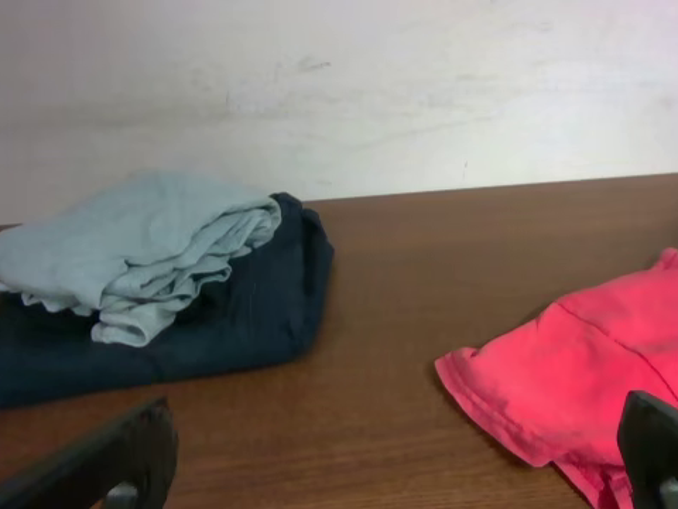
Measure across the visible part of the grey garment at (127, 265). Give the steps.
Actual size: about 20.3 cm
Edges: (41, 302), (277, 203)
Size in the image = sqrt((277 - 41)^2 + (302 - 203)^2) = 256 px
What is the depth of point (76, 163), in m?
0.57
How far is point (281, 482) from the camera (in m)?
0.27
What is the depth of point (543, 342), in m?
0.33
